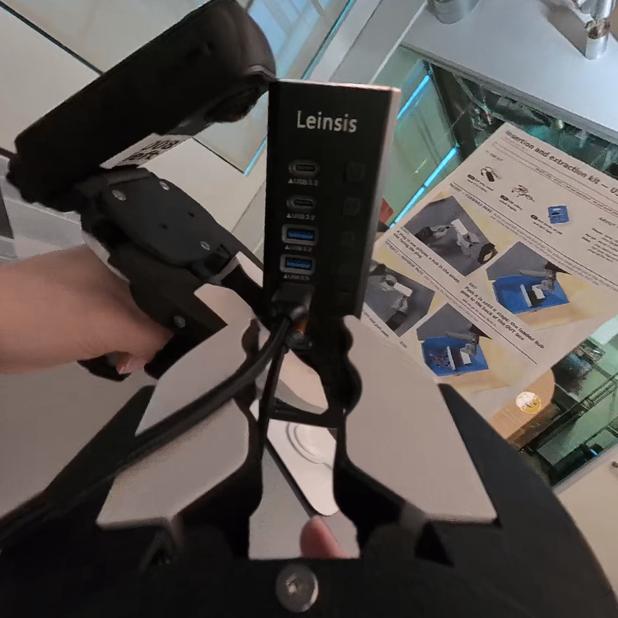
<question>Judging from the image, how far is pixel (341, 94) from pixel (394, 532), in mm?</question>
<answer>Straight line: 143 mm.</answer>
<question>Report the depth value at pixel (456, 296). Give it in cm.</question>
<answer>The camera is 47.8 cm from pixel (456, 296).</answer>
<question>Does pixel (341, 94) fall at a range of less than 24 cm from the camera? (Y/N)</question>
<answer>Y</answer>
